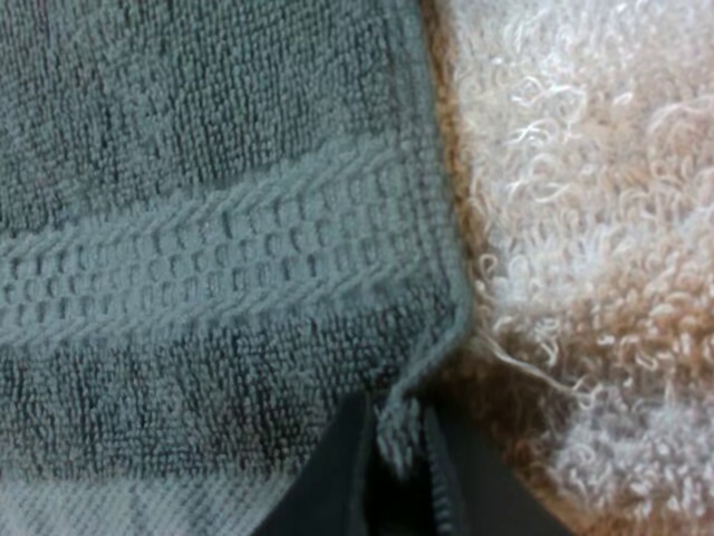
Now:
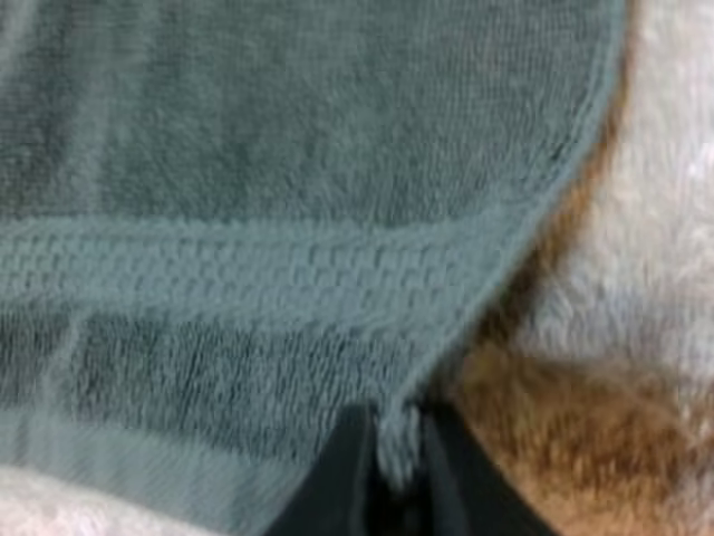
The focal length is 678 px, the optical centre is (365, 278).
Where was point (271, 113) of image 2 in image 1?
out of view
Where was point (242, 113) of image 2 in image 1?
out of view
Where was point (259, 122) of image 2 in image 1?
out of view
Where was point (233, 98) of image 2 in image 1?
out of view
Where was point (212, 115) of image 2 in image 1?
out of view
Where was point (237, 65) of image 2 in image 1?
out of view
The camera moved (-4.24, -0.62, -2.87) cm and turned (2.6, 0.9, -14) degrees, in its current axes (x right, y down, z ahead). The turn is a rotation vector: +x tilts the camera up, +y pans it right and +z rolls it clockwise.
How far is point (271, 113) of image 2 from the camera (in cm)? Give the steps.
Match in image 1: out of view, so can't triangulate
Depth ≈ 15.8 cm
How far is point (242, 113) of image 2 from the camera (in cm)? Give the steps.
Match in image 1: out of view, so can't triangulate
Depth ≈ 16.2 cm
